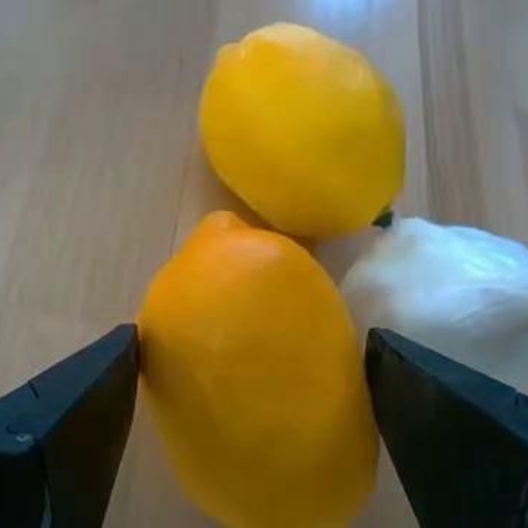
- If a sheet slid horizontally across the camera's lens and covered the garlic bulb before the orange lemon at 258,365, which side did it come in from, left or right? Answer in JSON.
- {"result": "right"}
- If an outpainting tool extended the scene outward past the garlic bulb, away from the yellow lemon at 308,125, which border would grow, left or right? Answer in JSON.
- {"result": "right"}
- Suppose the gripper picks items starting from the bottom of the frame and working up. Which of the yellow lemon at 308,125 or the garlic bulb does it pick first? Answer in JSON.
- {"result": "the garlic bulb"}
